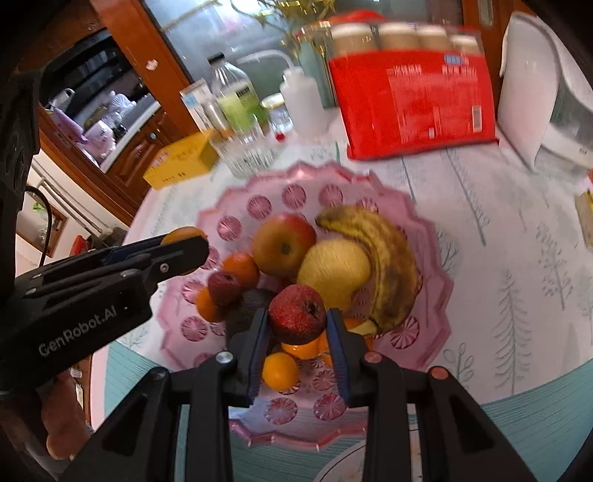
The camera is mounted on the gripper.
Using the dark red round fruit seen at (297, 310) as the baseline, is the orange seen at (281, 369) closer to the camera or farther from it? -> farther
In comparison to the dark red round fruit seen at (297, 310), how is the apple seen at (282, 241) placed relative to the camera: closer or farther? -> farther
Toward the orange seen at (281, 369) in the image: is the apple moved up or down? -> down
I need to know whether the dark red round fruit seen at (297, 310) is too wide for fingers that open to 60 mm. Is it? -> no
